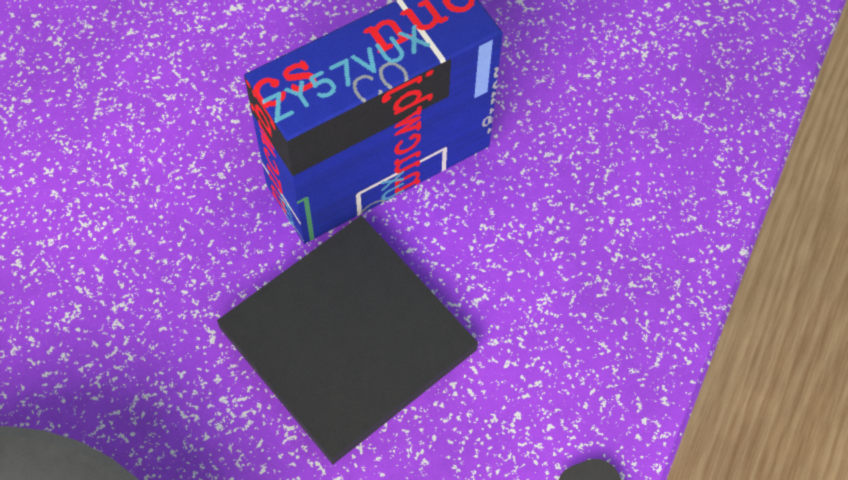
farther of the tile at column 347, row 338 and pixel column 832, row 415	Pixel column 832, row 415.
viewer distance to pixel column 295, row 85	40.4 cm.
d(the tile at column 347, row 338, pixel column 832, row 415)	75.1 cm.
